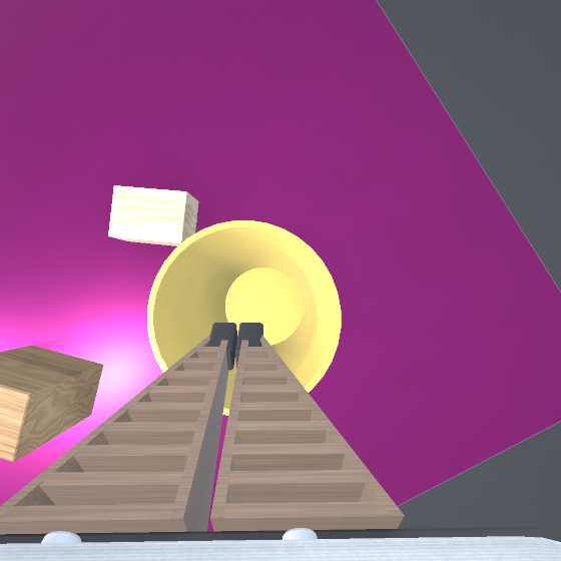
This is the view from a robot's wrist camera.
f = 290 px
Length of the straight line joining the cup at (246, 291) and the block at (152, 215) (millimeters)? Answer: 82mm
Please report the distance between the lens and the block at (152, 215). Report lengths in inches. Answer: 7.8in
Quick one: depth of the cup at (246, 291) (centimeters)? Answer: 21.2cm
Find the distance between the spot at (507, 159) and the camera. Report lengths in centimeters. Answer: 105.3cm
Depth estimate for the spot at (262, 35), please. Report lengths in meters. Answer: 0.219m
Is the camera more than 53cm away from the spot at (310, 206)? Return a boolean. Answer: false
